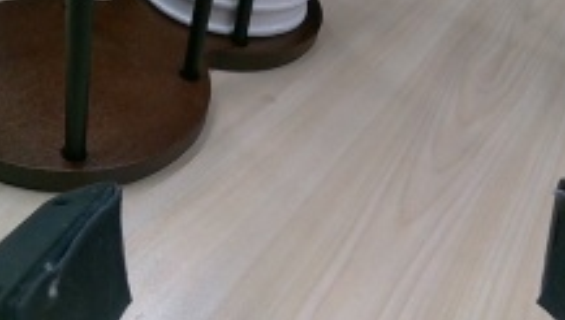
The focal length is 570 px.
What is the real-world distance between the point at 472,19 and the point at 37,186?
297mm

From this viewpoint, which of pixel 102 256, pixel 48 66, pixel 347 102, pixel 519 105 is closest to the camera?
pixel 102 256

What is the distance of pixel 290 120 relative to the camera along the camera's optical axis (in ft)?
0.828

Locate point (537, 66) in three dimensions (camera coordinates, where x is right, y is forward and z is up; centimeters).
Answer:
(15.9, 35.4, 5.8)

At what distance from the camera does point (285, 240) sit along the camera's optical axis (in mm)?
205

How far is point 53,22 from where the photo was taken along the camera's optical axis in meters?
0.238

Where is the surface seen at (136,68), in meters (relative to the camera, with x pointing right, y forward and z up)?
(-0.059, 0.231, 0.037)

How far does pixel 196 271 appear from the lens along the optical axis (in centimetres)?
18.6

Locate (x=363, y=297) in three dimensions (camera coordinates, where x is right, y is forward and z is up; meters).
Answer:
(0.028, 0.197, -0.048)

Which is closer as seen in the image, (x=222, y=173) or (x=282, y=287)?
(x=282, y=287)

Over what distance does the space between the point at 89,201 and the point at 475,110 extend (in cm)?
24.7

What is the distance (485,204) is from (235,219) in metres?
0.115

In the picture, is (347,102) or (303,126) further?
(347,102)

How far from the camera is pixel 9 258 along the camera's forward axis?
7.4cm

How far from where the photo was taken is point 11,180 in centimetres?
18.7

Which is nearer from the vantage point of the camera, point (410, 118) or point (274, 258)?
point (274, 258)

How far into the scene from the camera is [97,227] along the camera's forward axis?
89 millimetres

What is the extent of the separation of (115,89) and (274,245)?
0.087m

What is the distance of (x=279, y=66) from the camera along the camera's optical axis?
276mm

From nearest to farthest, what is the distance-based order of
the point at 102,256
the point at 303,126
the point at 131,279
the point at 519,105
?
the point at 102,256, the point at 131,279, the point at 303,126, the point at 519,105

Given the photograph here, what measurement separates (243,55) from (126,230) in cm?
10.6

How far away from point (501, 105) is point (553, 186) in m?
0.058

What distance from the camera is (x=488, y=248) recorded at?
0.230 m
